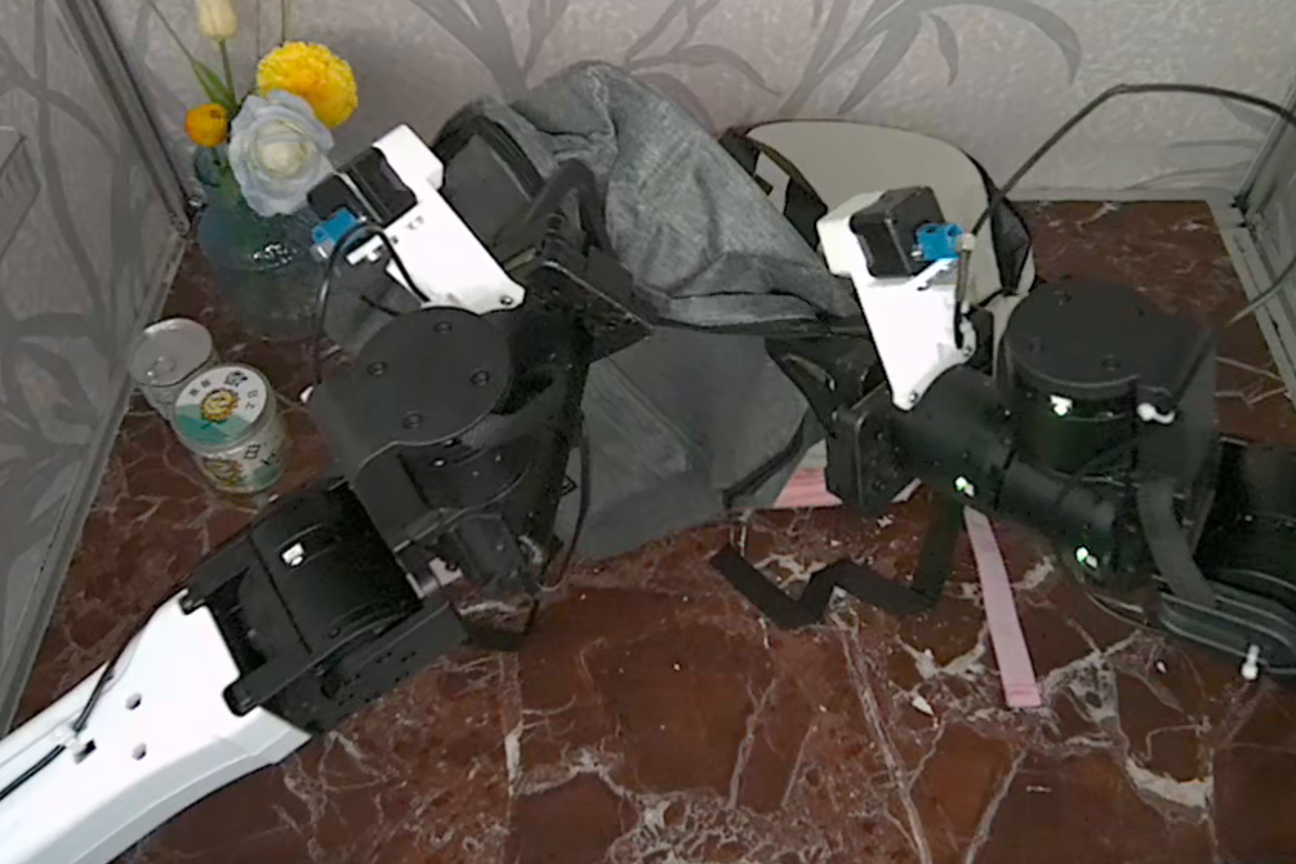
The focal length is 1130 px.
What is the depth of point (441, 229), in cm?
48.3
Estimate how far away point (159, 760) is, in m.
0.403
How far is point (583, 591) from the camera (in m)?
0.947
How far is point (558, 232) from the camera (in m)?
0.487
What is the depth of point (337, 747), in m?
0.863
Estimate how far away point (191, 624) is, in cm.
42.9
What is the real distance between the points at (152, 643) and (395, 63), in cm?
82.4
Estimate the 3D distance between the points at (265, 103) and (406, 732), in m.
0.486
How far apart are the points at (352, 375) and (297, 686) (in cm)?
11.5
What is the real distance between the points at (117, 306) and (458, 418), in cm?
92.2
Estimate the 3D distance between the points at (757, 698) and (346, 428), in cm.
60.3
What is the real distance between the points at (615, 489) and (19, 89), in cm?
65.4
